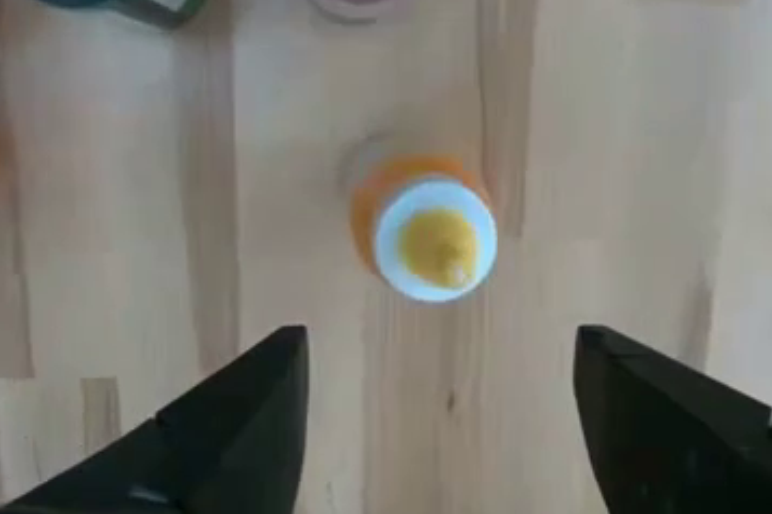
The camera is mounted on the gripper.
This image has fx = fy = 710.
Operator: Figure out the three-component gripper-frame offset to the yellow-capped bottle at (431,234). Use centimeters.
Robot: left 0.2 centimeters / up 0.7 centimeters / forward 4.2 centimeters
